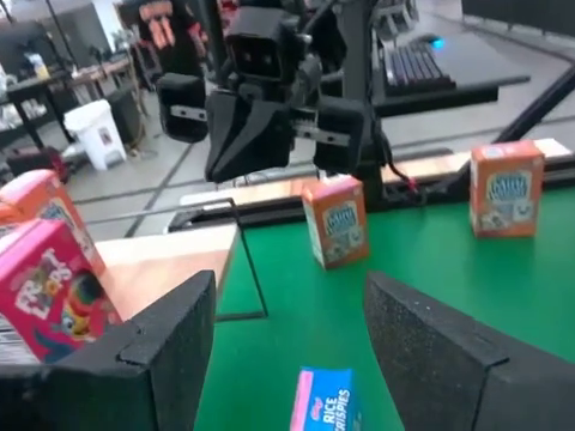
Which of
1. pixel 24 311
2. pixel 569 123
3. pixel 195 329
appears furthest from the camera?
pixel 569 123

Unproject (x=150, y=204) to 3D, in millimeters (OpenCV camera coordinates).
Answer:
(-1068, -88, 2932)

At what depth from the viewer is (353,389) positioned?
27.5 centimetres

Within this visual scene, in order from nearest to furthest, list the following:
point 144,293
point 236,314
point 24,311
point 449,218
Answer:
point 24,311
point 144,293
point 236,314
point 449,218

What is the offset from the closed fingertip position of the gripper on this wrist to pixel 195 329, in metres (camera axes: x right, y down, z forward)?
(-0.021, 0.005, -0.027)

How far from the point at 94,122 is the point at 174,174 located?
3.377 ft

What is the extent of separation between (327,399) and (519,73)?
0.99m

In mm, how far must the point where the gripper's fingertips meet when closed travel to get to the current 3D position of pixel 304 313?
412

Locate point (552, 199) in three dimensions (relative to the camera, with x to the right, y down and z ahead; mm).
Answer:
(396, -24, 613)

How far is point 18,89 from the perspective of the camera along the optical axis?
3.63 metres

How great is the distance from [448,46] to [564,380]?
58.77 inches

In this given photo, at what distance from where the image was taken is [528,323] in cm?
43.4

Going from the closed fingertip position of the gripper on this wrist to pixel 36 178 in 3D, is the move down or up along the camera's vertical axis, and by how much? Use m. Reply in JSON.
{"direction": "up", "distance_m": 0.054}

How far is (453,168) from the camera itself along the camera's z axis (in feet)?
2.42

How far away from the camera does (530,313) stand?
1.458ft

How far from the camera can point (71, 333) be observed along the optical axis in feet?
0.81

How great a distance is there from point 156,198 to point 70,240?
290.7cm

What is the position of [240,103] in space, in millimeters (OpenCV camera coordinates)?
(-40, -93, 321)

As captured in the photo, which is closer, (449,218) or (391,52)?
(449,218)

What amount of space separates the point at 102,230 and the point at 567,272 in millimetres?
2792

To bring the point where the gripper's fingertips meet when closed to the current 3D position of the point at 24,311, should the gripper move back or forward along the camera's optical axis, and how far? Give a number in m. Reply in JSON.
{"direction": "forward", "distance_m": 0.104}

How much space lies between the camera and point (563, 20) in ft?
14.32

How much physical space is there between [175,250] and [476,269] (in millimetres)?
379

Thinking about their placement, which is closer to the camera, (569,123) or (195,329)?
(195,329)

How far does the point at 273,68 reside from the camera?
1.027 feet

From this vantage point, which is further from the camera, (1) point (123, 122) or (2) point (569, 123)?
(1) point (123, 122)

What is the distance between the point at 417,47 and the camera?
1318 millimetres
